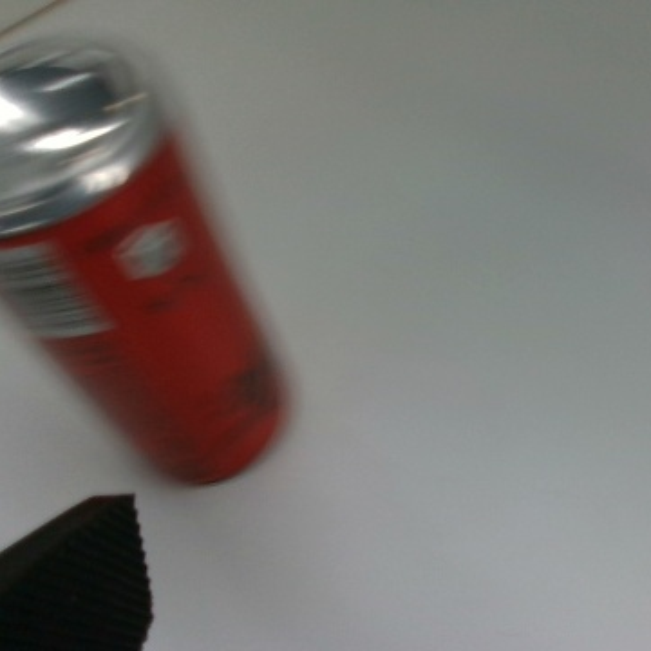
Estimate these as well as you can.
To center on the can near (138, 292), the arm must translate left.
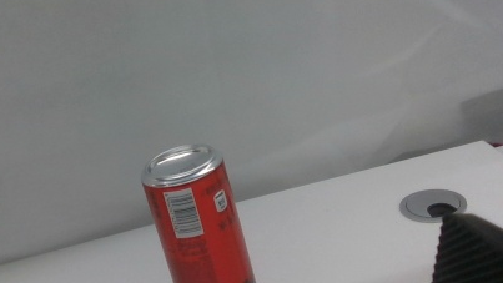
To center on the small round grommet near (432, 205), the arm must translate right.
